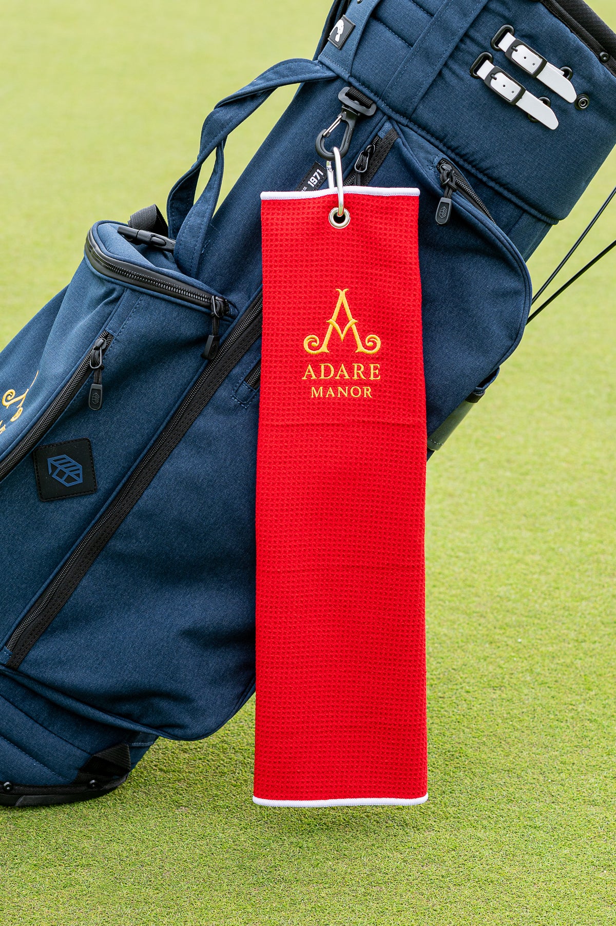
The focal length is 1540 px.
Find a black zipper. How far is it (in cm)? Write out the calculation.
Position in the image: (134, 484)
Opposite edges: (6, 665), (262, 301)
Span in the image = √((262 - 6)² + (665 - 301)²) = 445 px
Physical span ≈ 37.3 cm
Distance from the camera = focal length × physical span / span in the image = 1540 × 37.3 / 445 = 129.1 cm
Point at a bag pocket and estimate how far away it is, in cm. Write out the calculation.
Position in the image: (456, 271)
Opposite edges: (411, 130), (481, 382)
Span in the image = √((481 - 411)² + (382 - 130)²) = 262 px
Physical span ≈ 21.7 cm
Distance from the camera = focal length × physical span / span in the image = 1540 × 21.7 / 262 = 127.5 cm
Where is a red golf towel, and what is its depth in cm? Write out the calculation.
Position in the image: (342, 502)
Opposite edges: (342, 803), (346, 187)
Span in the image = √((346 - 342)² + (803 - 187)²) = 616 px
Physical span ≈ 51.0 cm
Distance from the camera = focal length × physical span / span in the image = 1540 × 51.0 / 616 = 127.5 cm
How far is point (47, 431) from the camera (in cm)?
126.3
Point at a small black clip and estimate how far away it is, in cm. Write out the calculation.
Position in the image: (347, 118)
Opposite edges: (322, 157), (362, 94)
Span in the image = √((362 - 322)² + (157 - 94)²) = 75 px
Physical span ≈ 6.2 cm
Distance from the camera = focal length × physical span / span in the image = 1540 × 6.2 / 75 = 127.3 cm
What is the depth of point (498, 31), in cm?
122.0
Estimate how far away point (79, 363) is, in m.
1.250
